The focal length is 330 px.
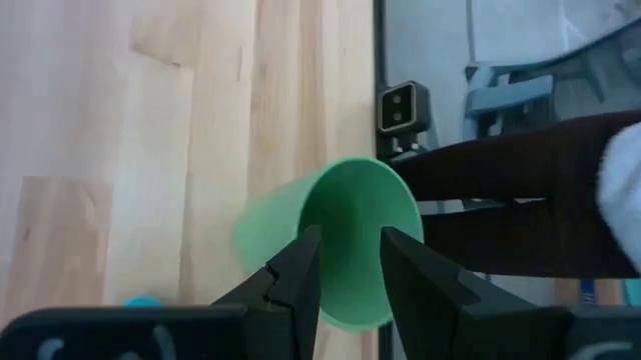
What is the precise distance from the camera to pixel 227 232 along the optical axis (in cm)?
29.0

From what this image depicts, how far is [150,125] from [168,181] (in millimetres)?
48

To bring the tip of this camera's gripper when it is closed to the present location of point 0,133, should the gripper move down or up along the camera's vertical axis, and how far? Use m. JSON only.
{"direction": "up", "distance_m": 0.051}

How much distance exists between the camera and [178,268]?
261 mm

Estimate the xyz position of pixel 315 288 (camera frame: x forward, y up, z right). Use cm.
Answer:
(8.5, -2.8, -0.2)

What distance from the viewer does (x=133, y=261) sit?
0.241 m

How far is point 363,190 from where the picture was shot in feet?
0.721

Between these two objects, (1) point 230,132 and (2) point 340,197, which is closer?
(2) point 340,197

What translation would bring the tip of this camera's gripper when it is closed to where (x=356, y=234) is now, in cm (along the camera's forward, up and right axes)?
(12.2, -1.8, 1.3)

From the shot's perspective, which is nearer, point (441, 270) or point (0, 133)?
point (441, 270)

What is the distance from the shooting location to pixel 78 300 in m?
0.218

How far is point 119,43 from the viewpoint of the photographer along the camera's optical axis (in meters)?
0.258

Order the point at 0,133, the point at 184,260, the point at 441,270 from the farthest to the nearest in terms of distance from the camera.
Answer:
the point at 184,260 → the point at 0,133 → the point at 441,270

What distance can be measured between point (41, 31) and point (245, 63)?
15.8 centimetres

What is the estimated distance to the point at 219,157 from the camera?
0.972 ft

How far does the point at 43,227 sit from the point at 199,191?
0.106m

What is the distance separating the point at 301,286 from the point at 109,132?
24.5cm

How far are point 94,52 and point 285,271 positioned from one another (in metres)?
0.269

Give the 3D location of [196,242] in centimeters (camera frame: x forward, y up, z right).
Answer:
(27.2, -5.0, -10.6)

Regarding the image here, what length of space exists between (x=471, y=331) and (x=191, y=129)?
0.279 metres

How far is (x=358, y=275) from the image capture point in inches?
8.44

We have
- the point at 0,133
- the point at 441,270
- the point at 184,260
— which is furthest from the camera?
the point at 184,260

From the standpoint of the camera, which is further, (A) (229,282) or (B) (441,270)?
(A) (229,282)

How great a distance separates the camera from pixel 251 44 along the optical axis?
33.6 cm

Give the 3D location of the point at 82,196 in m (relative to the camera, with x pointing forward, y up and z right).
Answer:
(0.227, -0.010, -0.171)

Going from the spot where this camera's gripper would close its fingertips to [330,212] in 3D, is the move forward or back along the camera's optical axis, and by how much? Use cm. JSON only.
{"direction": "forward", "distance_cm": 13.6}

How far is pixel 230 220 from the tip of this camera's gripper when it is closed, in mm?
208
